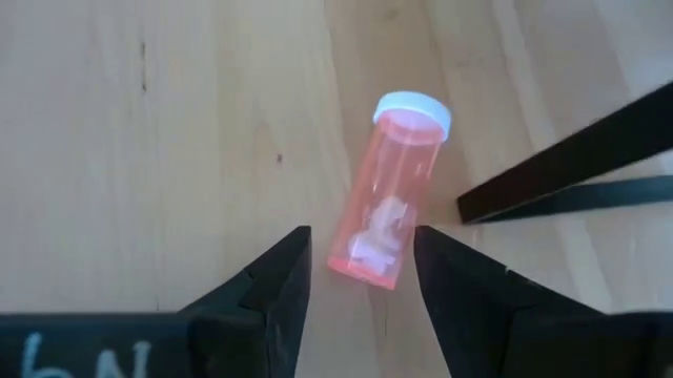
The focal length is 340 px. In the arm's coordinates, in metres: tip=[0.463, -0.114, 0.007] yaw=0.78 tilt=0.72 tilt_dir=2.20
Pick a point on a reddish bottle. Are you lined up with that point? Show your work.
Reddish bottle: pixel (384, 194)
Where the gripper would land if lowered straight down: (367, 242)
Offset right in the image ≈ 0.005 m
Offset up in the image ≈ 0.015 m
Image right, in the arm's axes = (cos(yaw), sin(yaw)) = (cos(0.78), sin(0.78)) = (0.711, 0.703)
Image up, in the arm's axes = (-sin(yaw), cos(yaw)) = (-0.703, 0.711)
Move = offset right × image right + offset up × image up = 0.005 × (0.711, 0.703) + 0.015 × (-0.703, 0.711) = (-0.007, 0.014) m
Goal = tip + move = (0.463, -0.114) + (-0.007, 0.014) = (0.456, -0.100) m
Length of the move = √((-0.007)² + 0.014²) = 0.016 m
Lined up (within 0.02 m)? 0.016 < 0.02, so yes
